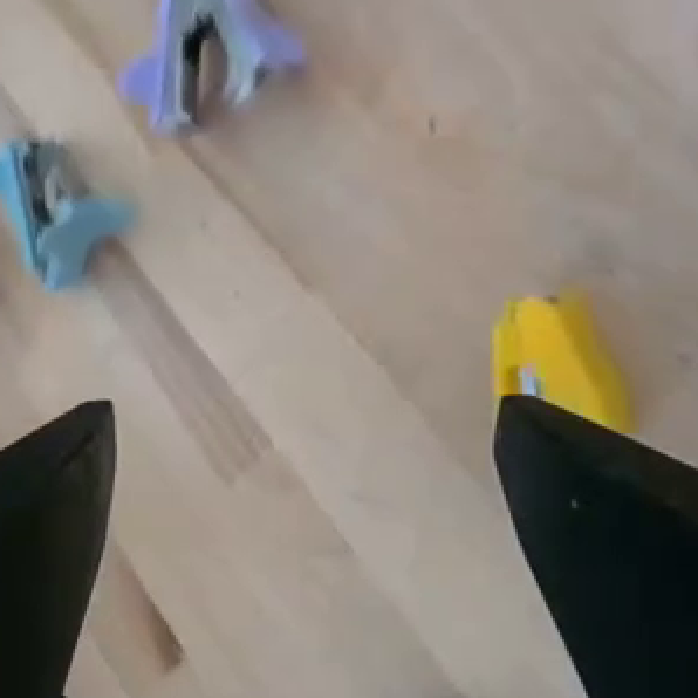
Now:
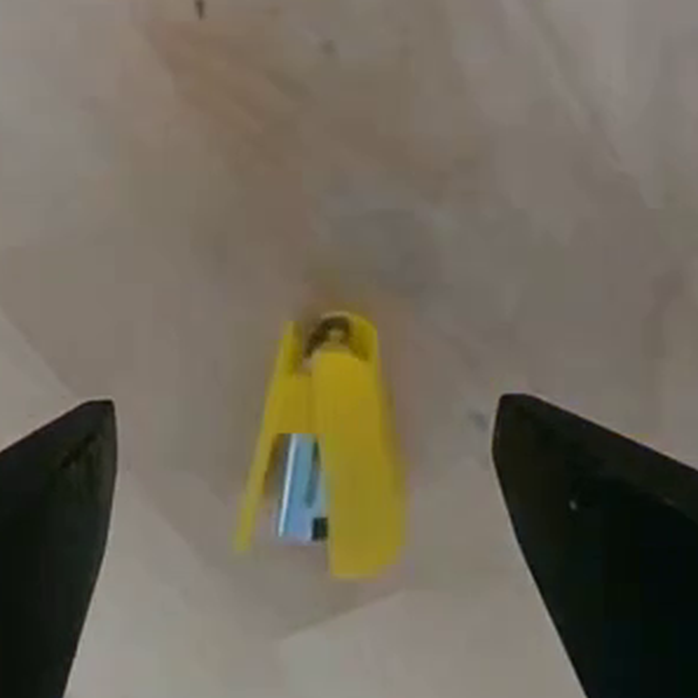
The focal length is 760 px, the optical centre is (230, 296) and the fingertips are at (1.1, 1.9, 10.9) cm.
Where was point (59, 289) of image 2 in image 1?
[381, 305]
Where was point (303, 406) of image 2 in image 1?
[515, 343]
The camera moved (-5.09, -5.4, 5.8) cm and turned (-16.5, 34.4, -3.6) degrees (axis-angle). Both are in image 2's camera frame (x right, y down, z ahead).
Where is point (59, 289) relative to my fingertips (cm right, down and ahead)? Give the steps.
Same point in image 1: (381, 305)
Lens distortion: small
Without the rotation = (381, 305) rotated by (16.5, -34.4, 3.6) degrees = (-95, 61)
Shift in y = 61 - 289 = -228 px
Pixels from centre = 61 - 296 = -235 px
Depth = (focal length · move down - pixels from centre · move ahead) / shift = (760 · (-5.4) - (-235) · 5.8) / (-228) = (-4104 - (-1363)) / (-228) = -2741 / (-228) = 12.0 cm
Right of the camera = (x - centre x) · depth / focal length = (59 - 230) · 12.0 / 760 = -2.7 cm
Down from the camera = (y - centre y) · depth / focal length = (289 - 296) · 12.0 / 760 = -0.1 cm
Offset = (right, down, depth) - fingertips = (-2.7, -0.1, 12.0) - (1.1, 1.9, 10.9) = (-3.8, -2.0, 1.1) cm
Between the fingers? no
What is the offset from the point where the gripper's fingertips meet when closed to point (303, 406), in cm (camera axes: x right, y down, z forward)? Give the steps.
Same point in image 1: (515, 343)
Lens distortion: small
Without the rotation = (515, 343) rotated by (16.5, -34.4, 3.6) degrees = (44, 120)
Shift in y = 120 - 406 = -286 px
Pixels from centre = 120 - 296 = -176 px
Depth = (focal length · move down - pixels from centre · move ahead) / shift = (760 · (-5.4) - (-176) · 5.8) / (-286) = (-4104 - (-1020.8)) / (-286) = -3083.2 / (-286) = 10.8 cm
Right of the camera = (x - centre x) · depth / focal length = (303 - 230) · 10.8 / 760 = 1.0 cm
Down from the camera = (y - centre y) · depth / focal length = (406 - 296) · 10.8 / 760 = 1.6 cm
Offset = (right, down, depth) - fingertips = (1.0, 1.6, 10.8) - (1.1, 1.9, 10.9) = (-0.1, -0.3, -0.1) cm
Between the fingers? yes
